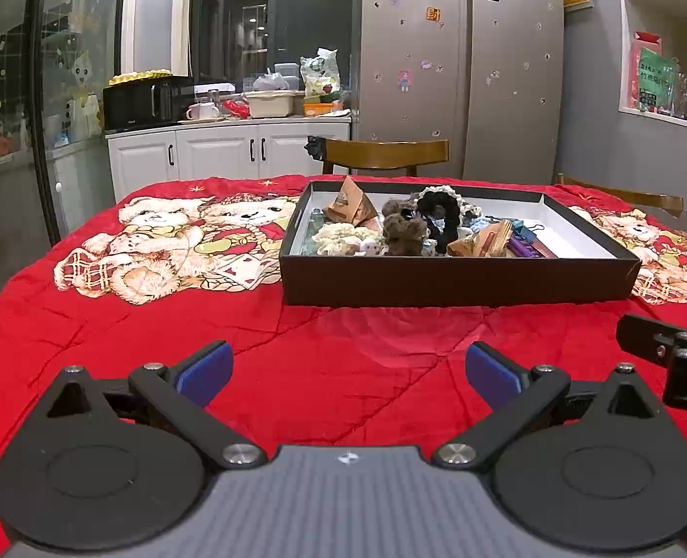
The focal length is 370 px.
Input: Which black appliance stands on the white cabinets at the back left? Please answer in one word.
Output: Microwave
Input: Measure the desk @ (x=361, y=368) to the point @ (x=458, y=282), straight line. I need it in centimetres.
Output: approx. 10 cm
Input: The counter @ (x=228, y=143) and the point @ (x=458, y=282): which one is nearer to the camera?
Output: the point @ (x=458, y=282)
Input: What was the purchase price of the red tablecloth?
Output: The price of the red tablecloth cannot be determined from this photo.
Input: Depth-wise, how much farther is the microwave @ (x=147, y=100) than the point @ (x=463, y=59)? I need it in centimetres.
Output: approx. 34 cm
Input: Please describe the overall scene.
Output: A table covered with a red cloth printed with teddy bears holds a shallow, dark-sided open box filled with assorted small items, including fluffy pieces and brown packets. Behind it are wooden chair backs, white cabinets with various items on top, and tall grey-brown doors decorated with small stickers. The black and grey gripper, with blue pads on its fingers, is visible in the foreground.
